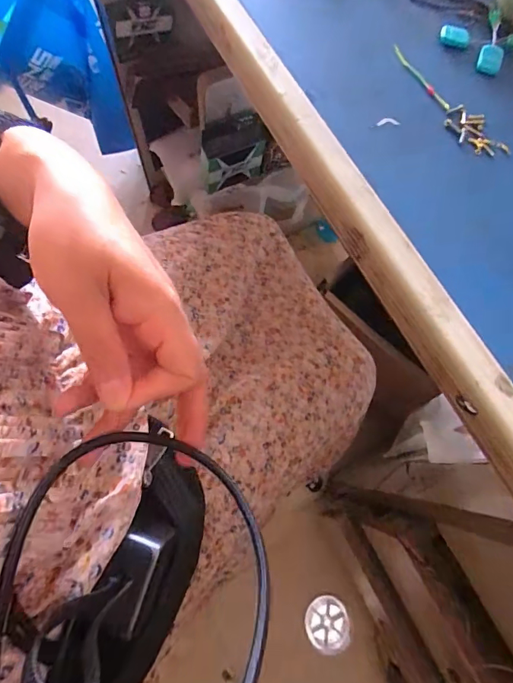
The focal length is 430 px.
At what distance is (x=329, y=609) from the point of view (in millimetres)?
877

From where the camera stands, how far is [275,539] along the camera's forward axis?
919mm

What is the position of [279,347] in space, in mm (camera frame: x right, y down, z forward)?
(28, 4, 512)

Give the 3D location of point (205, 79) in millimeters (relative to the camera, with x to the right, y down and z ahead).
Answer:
(-63, -326, 492)

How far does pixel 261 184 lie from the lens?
2.345ft

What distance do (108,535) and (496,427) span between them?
0.734ft

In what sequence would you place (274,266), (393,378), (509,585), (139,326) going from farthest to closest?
(393,378)
(274,266)
(509,585)
(139,326)

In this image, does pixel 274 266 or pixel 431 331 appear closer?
pixel 431 331

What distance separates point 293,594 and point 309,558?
0.241ft

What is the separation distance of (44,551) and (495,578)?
0.394 meters

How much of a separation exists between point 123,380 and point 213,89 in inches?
17.72

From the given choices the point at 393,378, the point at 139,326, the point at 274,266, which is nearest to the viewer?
the point at 139,326

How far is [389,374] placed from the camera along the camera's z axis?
0.787 m

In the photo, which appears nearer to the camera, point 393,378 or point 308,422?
point 308,422

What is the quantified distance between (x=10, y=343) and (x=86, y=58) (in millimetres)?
866

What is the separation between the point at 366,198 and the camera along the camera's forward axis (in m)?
0.222

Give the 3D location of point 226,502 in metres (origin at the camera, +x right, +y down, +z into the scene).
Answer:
(-0.028, 0.144, 0.417)

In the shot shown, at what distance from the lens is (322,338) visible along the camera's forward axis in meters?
0.503

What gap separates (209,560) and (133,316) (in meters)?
0.303

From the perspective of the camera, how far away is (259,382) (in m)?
0.459

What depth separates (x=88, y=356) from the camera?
0.651ft

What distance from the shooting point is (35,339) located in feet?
0.749
